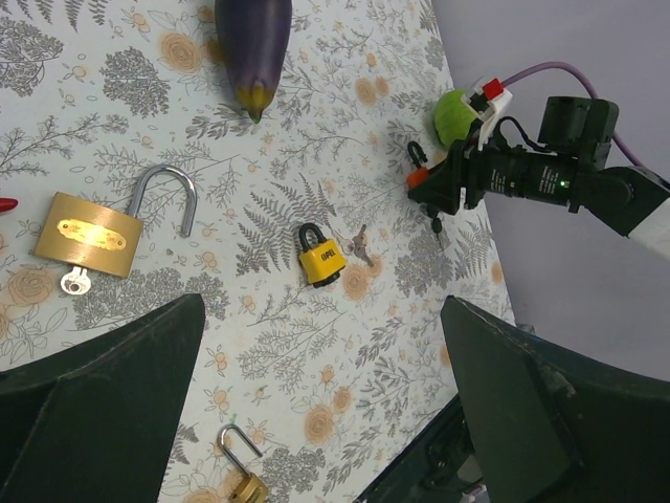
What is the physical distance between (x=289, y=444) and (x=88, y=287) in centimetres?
25.2

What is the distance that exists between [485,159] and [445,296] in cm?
22.5

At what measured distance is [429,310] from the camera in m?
0.609

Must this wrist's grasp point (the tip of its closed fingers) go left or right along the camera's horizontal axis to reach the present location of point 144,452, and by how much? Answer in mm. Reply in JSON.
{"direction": "left", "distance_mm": 45}

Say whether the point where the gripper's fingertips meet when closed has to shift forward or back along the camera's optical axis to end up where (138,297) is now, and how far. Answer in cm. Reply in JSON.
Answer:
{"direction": "forward", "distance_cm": 19.7}

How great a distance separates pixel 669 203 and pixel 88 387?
1.621ft

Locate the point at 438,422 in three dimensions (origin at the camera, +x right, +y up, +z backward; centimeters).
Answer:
(16.2, -24.3, -59.3)

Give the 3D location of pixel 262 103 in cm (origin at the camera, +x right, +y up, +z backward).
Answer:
(-6.4, 15.1, -40.8)

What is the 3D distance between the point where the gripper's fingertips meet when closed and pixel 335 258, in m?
0.311

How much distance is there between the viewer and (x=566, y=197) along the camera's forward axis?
462mm

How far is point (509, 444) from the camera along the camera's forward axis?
0.097 m

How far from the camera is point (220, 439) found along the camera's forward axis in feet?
1.235

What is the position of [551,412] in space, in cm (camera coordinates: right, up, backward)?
(4.4, -3.1, -8.0)

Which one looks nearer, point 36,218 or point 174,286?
point 36,218

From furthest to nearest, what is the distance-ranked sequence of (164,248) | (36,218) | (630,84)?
1. (630,84)
2. (164,248)
3. (36,218)

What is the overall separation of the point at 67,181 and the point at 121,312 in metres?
0.112

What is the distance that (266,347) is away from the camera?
0.422 m

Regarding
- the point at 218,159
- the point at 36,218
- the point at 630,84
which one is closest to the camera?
the point at 36,218

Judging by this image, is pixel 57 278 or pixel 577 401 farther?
pixel 57 278

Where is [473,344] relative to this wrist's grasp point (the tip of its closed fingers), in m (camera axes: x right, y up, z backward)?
(0.045, -0.008, 0.028)

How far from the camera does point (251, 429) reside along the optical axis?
401 millimetres

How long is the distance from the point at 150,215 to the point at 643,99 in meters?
0.673

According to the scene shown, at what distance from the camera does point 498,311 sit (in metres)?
0.743

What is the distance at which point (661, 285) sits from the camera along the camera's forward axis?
63.6 centimetres

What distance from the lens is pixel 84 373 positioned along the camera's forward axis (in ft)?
0.256

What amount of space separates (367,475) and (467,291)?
33.6 cm

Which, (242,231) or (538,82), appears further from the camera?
(538,82)
